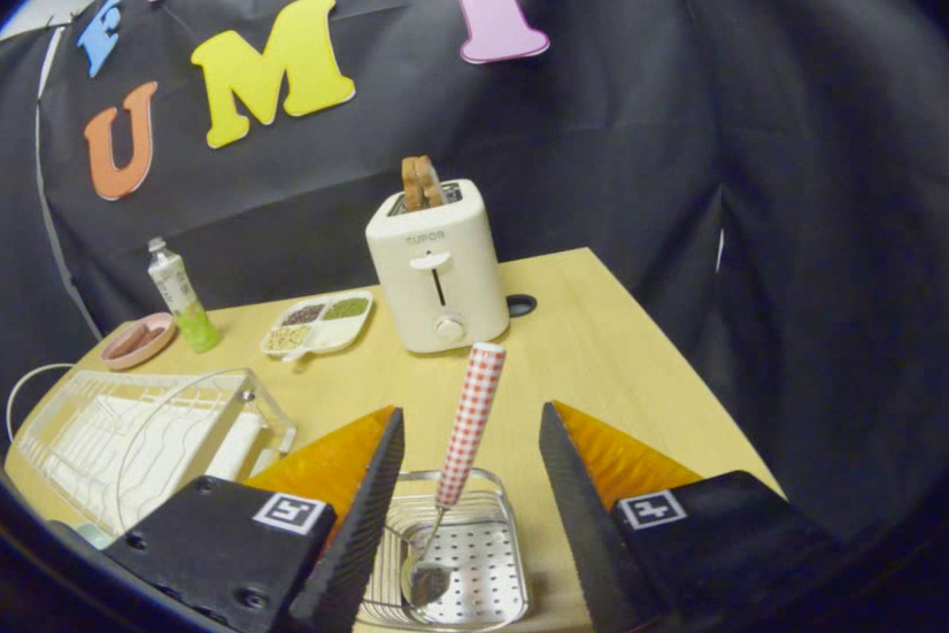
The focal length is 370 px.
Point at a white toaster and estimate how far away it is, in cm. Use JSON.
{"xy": [431, 244], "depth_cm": 33.6}
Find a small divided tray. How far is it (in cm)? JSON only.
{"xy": [313, 316], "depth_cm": 51.6}
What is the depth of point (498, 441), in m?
0.266
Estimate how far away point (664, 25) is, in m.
0.503
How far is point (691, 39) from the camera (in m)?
0.510
